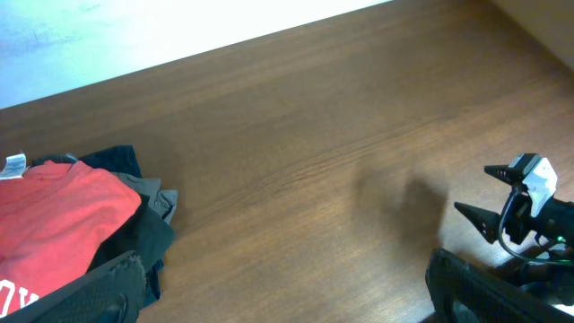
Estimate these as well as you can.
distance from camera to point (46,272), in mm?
344 millimetres
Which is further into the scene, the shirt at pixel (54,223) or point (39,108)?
point (39,108)
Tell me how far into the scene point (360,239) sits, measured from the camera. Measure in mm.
550 millimetres
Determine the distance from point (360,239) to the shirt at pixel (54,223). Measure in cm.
48 centimetres
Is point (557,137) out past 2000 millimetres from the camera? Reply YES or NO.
NO
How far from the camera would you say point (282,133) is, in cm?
64 centimetres
